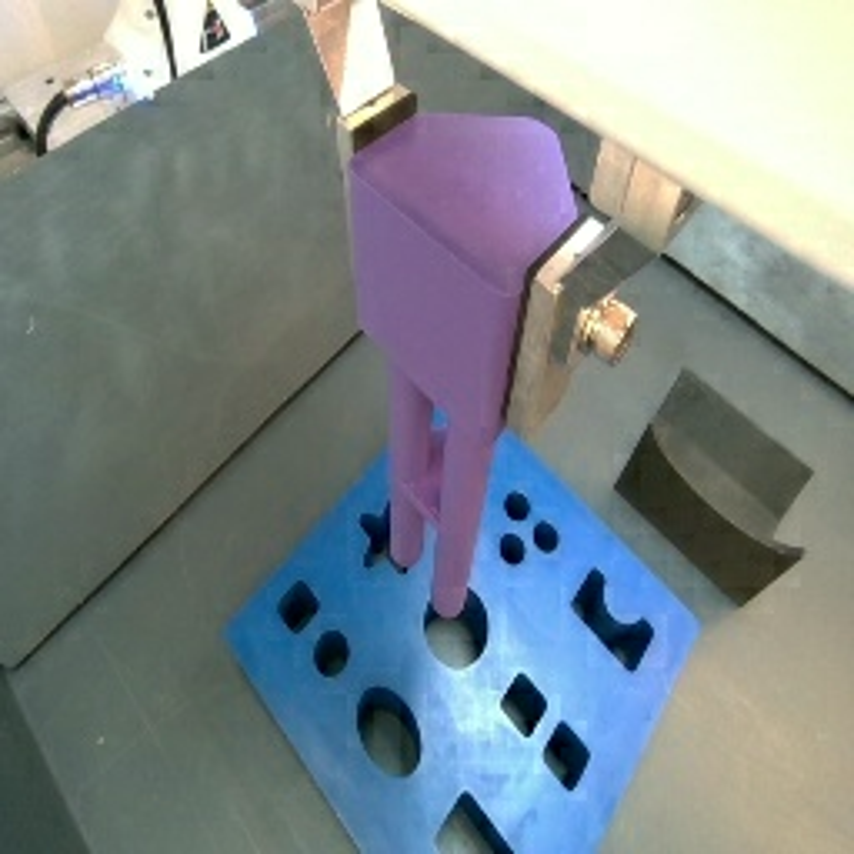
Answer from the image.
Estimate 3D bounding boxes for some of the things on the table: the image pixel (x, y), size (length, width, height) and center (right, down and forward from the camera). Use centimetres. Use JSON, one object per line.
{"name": "black curved block", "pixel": [712, 482], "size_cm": [11.8, 10.6, 6.4], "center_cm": [23.9, 2.9, 42.9]}

